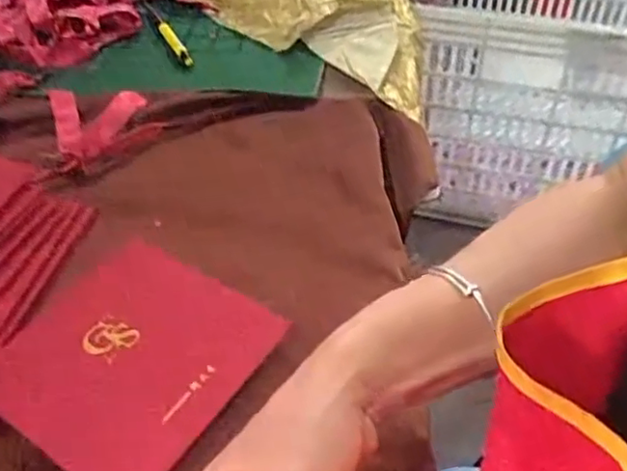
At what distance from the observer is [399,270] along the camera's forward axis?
46.7cm

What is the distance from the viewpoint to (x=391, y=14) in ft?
2.235

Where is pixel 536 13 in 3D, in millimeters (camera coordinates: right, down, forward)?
(481, -479, 1399)

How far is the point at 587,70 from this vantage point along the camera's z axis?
36.57 inches

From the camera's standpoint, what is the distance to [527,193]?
4.068 ft

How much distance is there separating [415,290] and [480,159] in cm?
89.8

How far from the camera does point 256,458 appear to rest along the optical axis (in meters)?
0.245

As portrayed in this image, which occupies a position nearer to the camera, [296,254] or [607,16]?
[296,254]

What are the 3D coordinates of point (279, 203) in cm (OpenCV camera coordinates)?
(-2.6, -2.5, 49.5)

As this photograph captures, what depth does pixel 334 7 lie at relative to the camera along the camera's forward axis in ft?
2.164

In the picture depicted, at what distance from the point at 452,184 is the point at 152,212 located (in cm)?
81.4

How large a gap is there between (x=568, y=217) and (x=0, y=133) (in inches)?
17.03

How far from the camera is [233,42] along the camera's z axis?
644 millimetres

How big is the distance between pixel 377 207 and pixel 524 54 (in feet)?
1.822

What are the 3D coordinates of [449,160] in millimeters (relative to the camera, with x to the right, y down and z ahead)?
(241, -132, 1148)

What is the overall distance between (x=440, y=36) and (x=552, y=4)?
551mm

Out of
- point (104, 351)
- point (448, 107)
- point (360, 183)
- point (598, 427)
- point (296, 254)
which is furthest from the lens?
point (448, 107)

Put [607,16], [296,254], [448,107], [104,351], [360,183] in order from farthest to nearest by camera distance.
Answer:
1. [607,16]
2. [448,107]
3. [360,183]
4. [296,254]
5. [104,351]

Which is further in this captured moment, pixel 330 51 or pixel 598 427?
pixel 330 51

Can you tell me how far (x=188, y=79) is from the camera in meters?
0.626

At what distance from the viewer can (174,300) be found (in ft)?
1.348

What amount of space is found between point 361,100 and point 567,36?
0.473 meters
